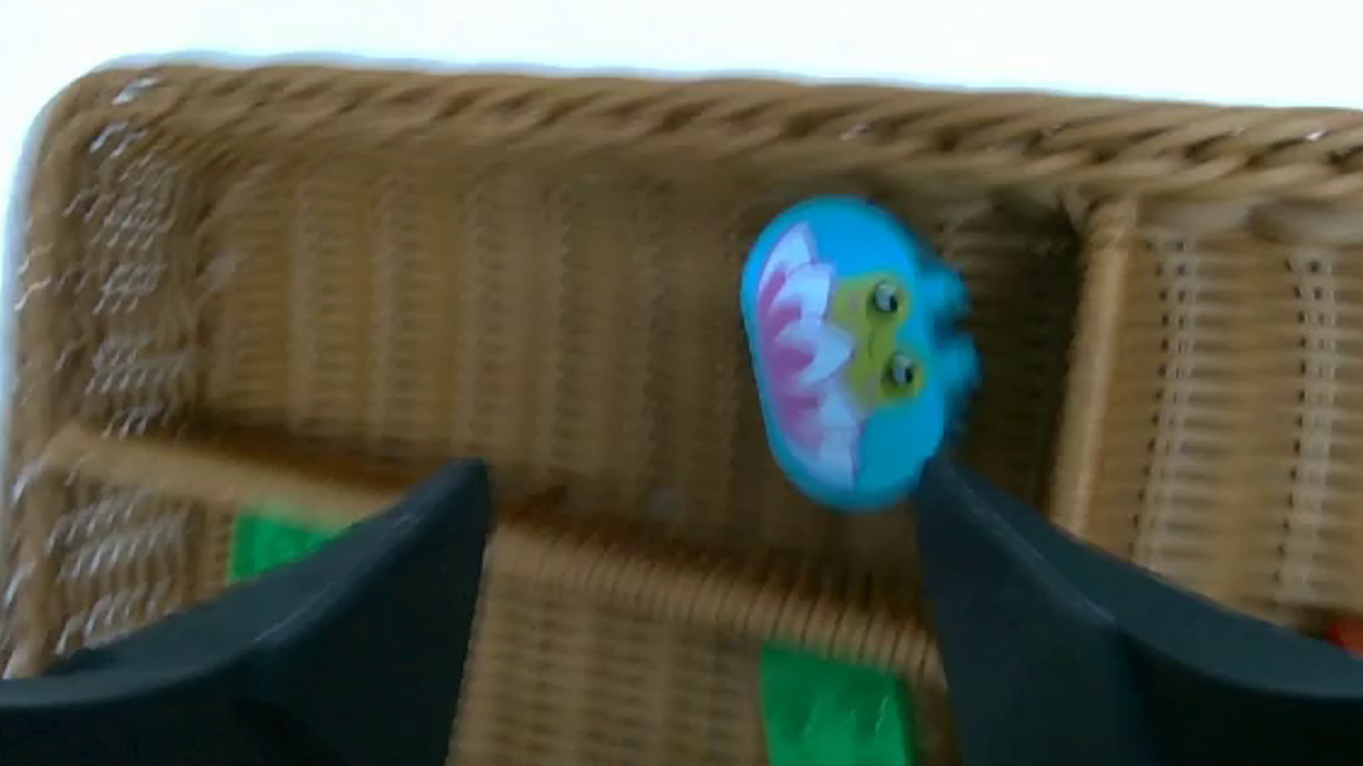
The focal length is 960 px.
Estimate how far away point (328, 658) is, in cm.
8.4
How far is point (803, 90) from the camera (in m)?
0.18
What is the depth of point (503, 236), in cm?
26.5
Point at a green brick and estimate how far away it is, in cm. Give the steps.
Position in the image: (837, 716)
Edges: (767, 739), (913, 739)
Span in the image = 913 - 767 = 146 px
Actual span ≈ 3.3 cm
Distance = focal length * actual span / span in the image = 960 * 3.3 / 146 = 21.7 cm
